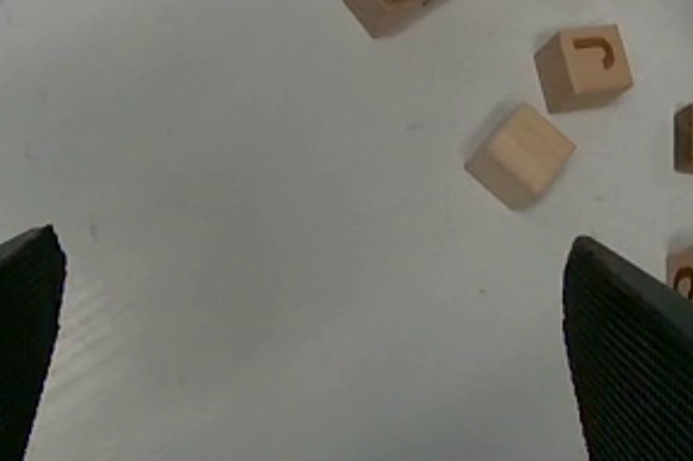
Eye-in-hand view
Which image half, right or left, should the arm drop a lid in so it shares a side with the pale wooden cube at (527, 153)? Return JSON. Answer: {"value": "right"}
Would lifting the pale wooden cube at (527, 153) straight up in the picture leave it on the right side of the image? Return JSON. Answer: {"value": "yes"}
